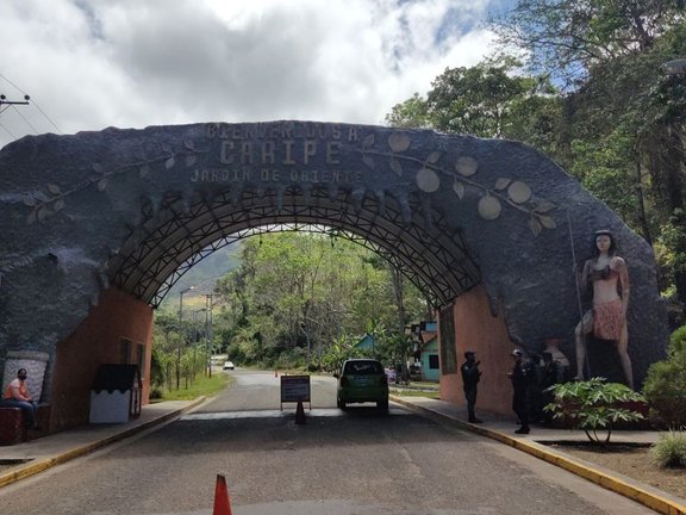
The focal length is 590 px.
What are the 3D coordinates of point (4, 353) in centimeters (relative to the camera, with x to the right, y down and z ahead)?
(-743, 210, 1246)

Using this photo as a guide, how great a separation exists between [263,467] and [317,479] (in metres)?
1.34

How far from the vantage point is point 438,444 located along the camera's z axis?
1153 centimetres

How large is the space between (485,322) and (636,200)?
30.7 feet

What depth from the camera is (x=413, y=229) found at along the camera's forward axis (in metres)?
19.5

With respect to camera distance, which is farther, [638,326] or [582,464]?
[638,326]

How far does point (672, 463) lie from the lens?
8690 millimetres

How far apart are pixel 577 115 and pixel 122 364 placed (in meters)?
20.4

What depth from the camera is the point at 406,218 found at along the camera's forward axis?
48.4 feet

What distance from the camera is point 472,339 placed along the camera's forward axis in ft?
65.8

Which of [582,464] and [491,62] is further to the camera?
[491,62]

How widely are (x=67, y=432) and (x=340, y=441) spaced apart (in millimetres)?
6799

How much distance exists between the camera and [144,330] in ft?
75.2

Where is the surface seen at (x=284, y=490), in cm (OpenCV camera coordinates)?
(-75, 293, 739)

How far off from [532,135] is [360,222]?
1206 cm

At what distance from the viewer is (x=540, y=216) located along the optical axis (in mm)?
14815

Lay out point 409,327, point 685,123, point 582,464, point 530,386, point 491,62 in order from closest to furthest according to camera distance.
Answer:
point 582,464, point 530,386, point 685,123, point 491,62, point 409,327

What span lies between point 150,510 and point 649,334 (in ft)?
39.8

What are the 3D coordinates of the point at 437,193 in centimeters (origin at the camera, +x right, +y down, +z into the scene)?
(237, -160, 1498)

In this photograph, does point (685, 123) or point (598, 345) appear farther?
point (685, 123)

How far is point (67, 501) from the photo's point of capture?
279 inches

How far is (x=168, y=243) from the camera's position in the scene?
65.1 ft

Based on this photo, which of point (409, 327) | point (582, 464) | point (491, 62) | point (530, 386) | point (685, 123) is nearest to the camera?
point (582, 464)
